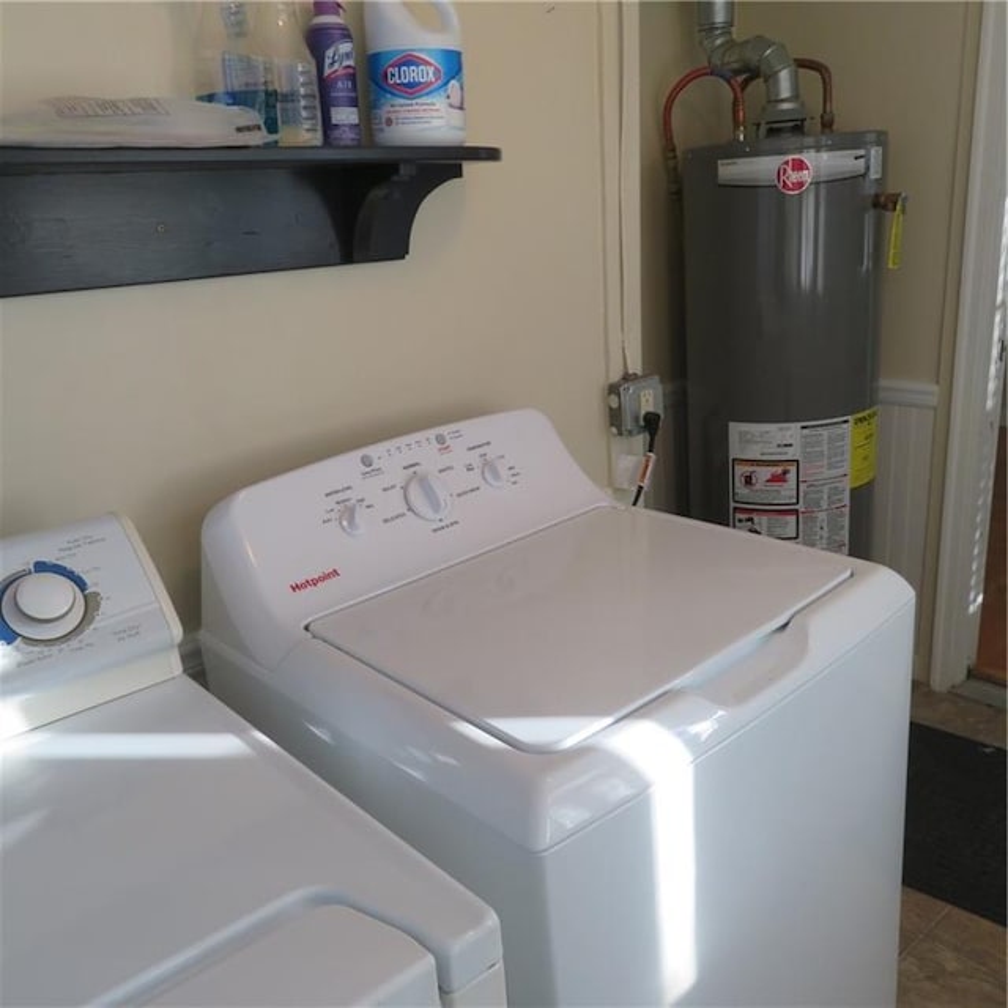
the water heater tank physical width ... 1.4 feet
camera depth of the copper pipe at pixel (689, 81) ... 11.7 feet
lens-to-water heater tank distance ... 11.6 feet
